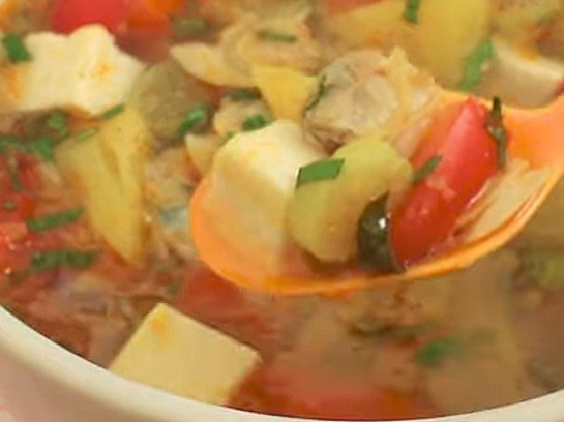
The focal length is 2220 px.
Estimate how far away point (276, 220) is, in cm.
38.8
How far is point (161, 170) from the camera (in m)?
0.422
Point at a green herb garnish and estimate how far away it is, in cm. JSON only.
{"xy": [498, 130], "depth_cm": 40.4}
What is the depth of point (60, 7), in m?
0.461
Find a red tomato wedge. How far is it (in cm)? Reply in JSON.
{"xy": [445, 180], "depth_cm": 39.1}
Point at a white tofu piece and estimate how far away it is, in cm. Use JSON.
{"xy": [257, 190], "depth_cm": 38.7}
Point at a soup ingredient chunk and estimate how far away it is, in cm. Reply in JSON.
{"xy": [111, 179], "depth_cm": 41.9}
